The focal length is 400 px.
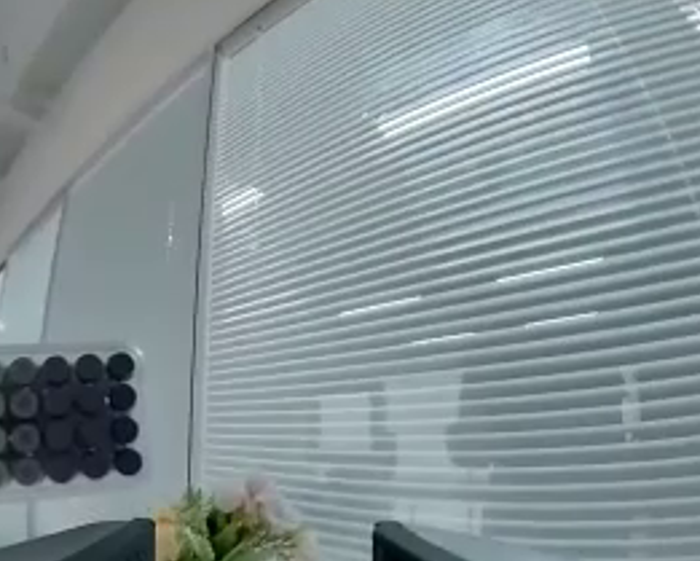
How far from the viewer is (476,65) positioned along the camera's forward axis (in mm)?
657

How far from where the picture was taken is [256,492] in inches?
17.58

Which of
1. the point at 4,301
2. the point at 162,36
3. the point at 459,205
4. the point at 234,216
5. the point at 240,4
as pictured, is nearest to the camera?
the point at 459,205

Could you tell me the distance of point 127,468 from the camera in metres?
0.201

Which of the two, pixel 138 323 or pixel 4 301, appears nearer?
pixel 138 323

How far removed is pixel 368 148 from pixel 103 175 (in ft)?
3.978

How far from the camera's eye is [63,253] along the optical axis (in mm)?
1456

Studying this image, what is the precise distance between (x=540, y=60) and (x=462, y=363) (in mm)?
487

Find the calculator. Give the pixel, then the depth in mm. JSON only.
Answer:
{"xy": [33, 420], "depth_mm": 179}

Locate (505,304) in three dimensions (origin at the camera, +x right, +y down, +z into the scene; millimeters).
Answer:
(210, 31, 543)

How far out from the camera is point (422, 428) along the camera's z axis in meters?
0.554

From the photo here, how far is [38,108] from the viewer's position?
7.481ft

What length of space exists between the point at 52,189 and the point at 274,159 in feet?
5.325

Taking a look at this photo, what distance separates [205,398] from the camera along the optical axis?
0.783m

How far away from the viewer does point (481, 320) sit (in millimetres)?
555

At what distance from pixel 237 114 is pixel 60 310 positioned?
106.3cm

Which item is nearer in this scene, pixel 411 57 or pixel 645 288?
pixel 645 288

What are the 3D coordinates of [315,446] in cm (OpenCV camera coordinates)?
(-5.2, 27.2, 62.9)
